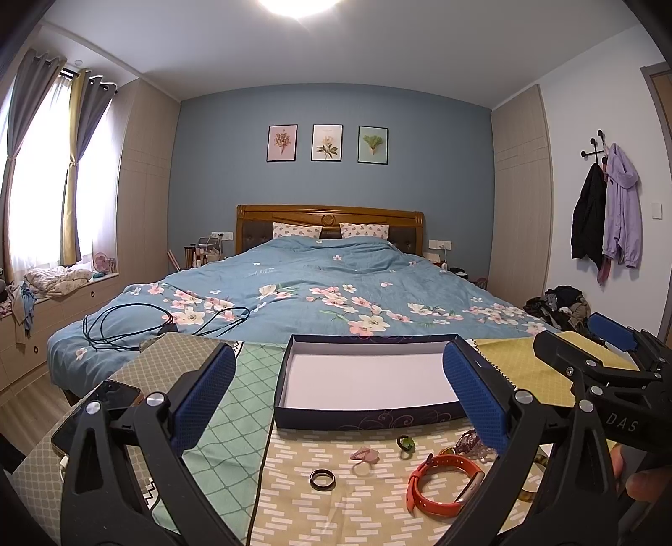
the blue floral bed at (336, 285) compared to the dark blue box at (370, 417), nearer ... The dark blue box
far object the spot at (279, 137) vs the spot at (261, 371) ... The spot at (279, 137)
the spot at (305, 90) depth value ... 2.3 m
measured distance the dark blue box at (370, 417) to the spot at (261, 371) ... 0.2 m
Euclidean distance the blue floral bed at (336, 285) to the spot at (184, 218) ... 2.3 m
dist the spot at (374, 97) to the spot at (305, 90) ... 0.7 m
